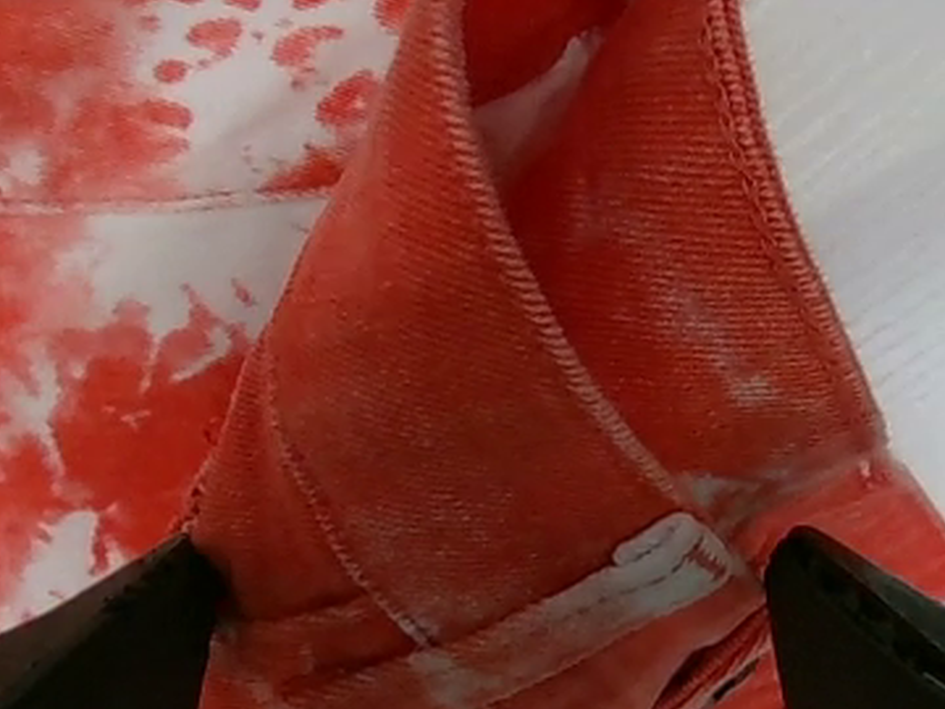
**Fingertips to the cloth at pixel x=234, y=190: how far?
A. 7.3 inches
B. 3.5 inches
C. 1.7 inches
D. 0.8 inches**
B

